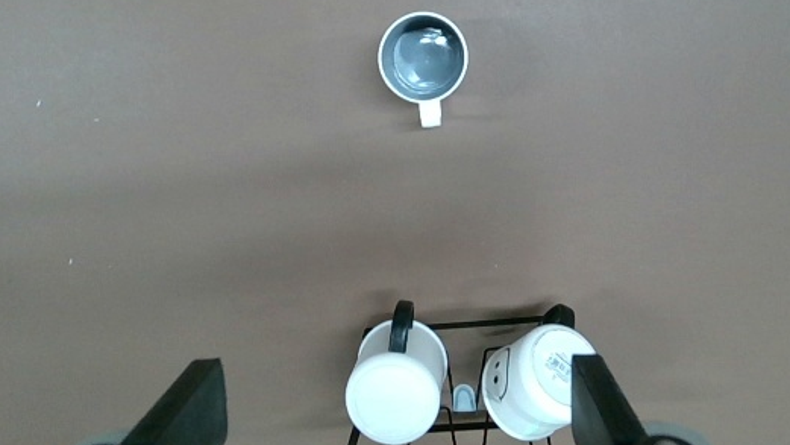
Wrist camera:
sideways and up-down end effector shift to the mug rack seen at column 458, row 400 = 3cm to the right, then 21cm down
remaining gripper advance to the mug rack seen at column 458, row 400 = 36cm
